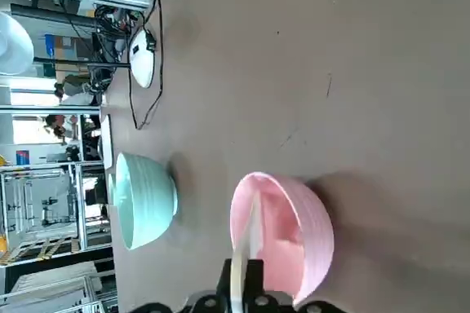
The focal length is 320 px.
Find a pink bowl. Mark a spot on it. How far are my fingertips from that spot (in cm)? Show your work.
Where the fingertips would meet: at (244, 272), depth: about 15.6 cm
Pink bowl: at (282, 238), depth: about 31.9 cm
Ahead = object depth - fingertip depth = 31.9 - 15.6 = 16.3 cm
Right of the fingertips: about 2.9 cm
Down from the fingertips: about 2.3 cm
Distance = sqrt(ahead^2 + right^2 + down^2) = sqrt(16.3^2 + 2.9^2 + 2.3^2) = 16.7 cm
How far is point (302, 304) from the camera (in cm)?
31.8
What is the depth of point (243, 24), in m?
0.388
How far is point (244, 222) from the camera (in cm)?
32.3
